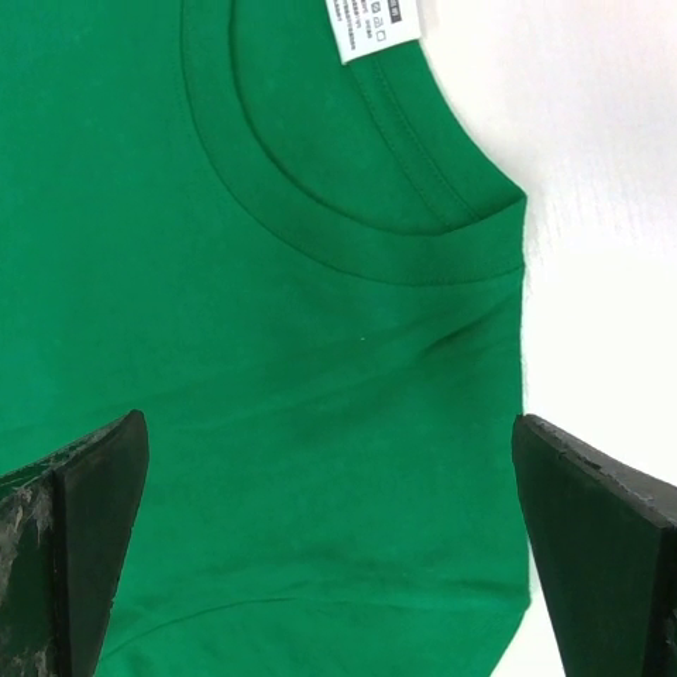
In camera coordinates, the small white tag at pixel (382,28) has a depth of 22.4cm.
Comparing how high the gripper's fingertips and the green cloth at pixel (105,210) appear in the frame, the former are lower.
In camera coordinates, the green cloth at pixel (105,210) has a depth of 24.7cm.
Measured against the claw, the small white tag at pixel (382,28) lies right.
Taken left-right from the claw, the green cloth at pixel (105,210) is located 9.3cm to the left.
